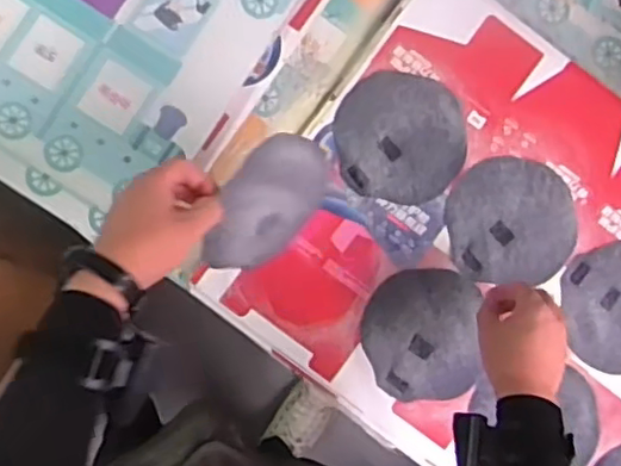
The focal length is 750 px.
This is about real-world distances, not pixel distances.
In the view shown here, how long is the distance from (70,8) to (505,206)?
0.541 meters

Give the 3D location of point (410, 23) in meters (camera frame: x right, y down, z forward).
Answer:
(0.115, -0.239, 0.865)

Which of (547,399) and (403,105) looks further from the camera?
(403,105)

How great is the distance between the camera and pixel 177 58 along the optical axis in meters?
0.850

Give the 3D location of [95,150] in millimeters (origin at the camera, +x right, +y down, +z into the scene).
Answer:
(-234, -90, 828)

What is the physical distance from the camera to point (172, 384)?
1596 millimetres

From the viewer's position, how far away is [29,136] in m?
0.828

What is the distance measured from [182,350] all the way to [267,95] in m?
0.861

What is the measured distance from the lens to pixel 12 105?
0.833m

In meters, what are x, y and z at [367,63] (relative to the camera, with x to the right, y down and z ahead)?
(0.066, -0.194, 0.868)

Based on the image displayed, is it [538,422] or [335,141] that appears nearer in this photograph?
[538,422]

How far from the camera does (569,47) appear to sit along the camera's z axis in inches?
36.19

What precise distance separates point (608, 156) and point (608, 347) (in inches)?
9.00

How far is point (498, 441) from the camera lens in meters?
0.687

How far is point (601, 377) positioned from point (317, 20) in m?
0.536

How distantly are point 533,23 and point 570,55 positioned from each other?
2.45 inches

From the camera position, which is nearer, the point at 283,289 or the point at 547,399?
the point at 547,399

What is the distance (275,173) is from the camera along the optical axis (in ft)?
2.258

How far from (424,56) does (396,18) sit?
5.5 centimetres

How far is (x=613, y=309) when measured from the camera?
2.914 ft

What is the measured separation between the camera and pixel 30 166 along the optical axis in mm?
833
